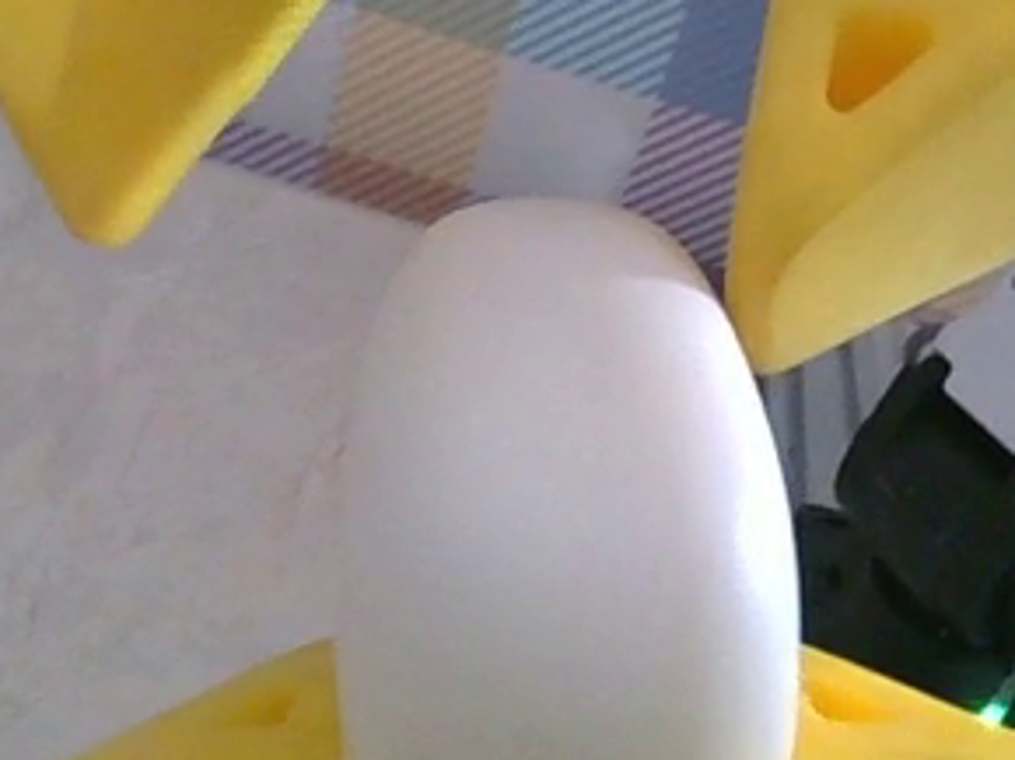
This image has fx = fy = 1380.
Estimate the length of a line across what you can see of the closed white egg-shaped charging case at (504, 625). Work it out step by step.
Physical size ≈ 2.0 cm
Endpoints: (337, 625), (796, 625)
Apparent size = 796 − 337 = 459 px
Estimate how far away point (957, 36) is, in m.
0.07
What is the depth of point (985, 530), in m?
0.43
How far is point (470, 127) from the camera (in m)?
0.79
